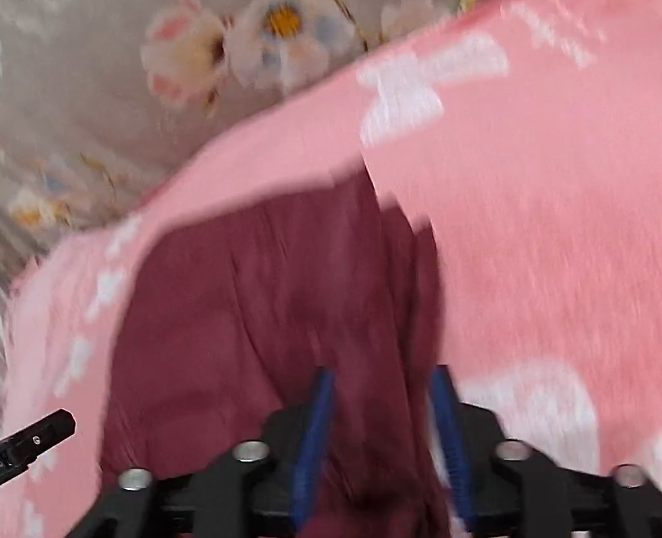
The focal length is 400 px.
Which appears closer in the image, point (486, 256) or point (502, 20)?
point (486, 256)

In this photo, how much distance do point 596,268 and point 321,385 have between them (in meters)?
0.17

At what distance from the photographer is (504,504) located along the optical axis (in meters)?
0.06

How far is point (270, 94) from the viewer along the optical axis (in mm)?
652

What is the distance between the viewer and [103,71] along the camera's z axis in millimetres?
529

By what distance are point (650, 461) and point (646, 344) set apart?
0.06 meters

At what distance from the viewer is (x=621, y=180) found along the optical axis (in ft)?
0.69

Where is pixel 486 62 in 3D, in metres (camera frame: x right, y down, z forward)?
(0.188, -0.264, 0.424)

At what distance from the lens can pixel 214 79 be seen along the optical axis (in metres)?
0.60

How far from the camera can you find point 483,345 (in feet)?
0.65

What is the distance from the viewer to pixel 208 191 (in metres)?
0.58

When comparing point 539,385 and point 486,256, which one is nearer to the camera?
point 539,385

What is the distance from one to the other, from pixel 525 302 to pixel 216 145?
0.63m

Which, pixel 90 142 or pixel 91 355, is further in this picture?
pixel 90 142

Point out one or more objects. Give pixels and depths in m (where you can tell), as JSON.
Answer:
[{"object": "grey floral sheet", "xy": [124, 23], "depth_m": 0.477}, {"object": "pink blanket", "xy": [638, 254], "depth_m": 0.173}, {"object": "maroon garment", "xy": [252, 331]}]

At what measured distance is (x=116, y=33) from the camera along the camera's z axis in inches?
19.13

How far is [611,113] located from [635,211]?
0.13m

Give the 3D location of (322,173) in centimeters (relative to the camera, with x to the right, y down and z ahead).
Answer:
(-1.0, -10.5, 43.0)
